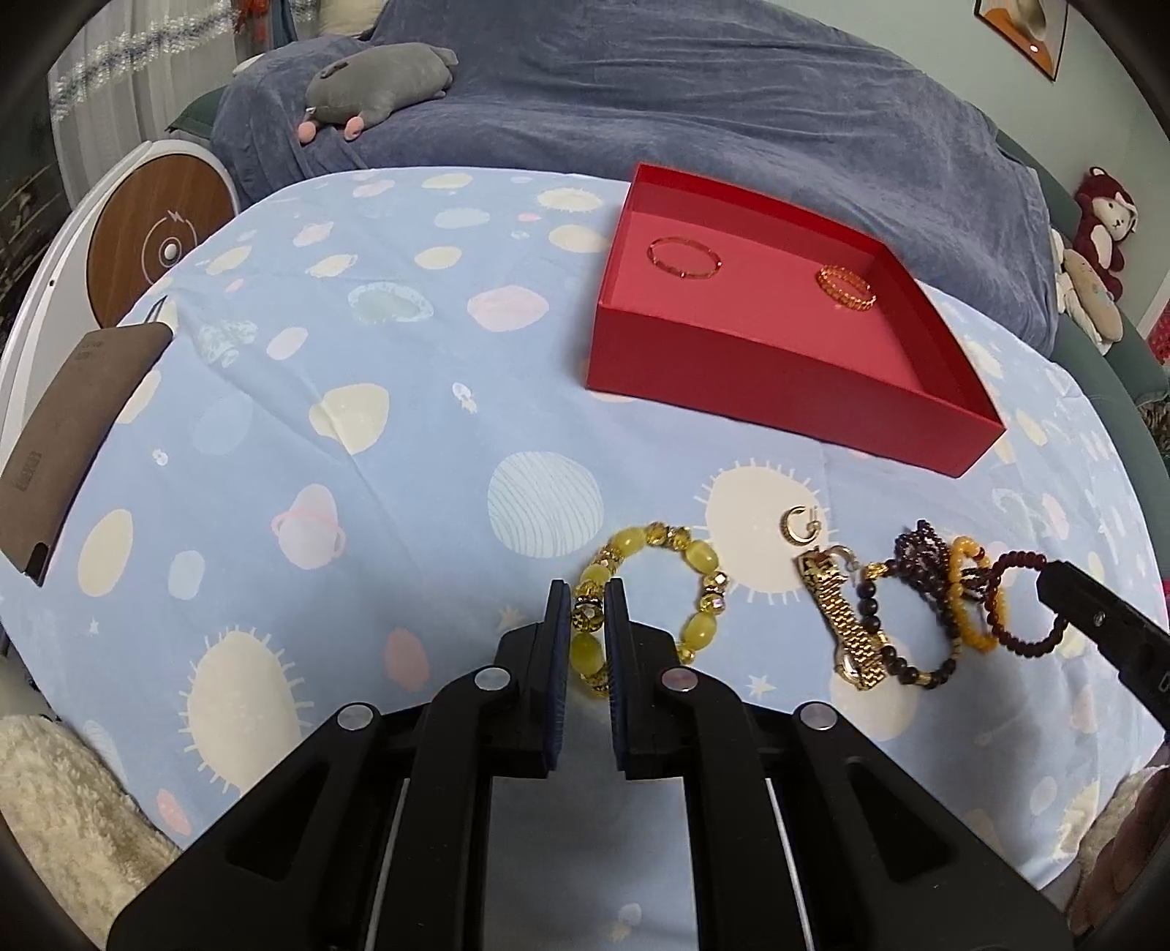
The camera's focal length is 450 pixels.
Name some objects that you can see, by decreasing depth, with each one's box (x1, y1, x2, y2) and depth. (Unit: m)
- gold ring: [816, 266, 878, 311], 0.331 m
- red box: [586, 164, 1004, 476], 0.174 m

